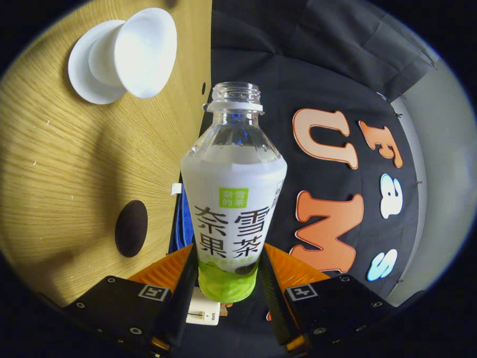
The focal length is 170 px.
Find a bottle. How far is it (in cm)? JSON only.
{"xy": [233, 165], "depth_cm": 7.1}
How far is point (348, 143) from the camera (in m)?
0.57
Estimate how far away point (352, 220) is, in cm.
46.6
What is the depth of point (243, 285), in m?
0.11
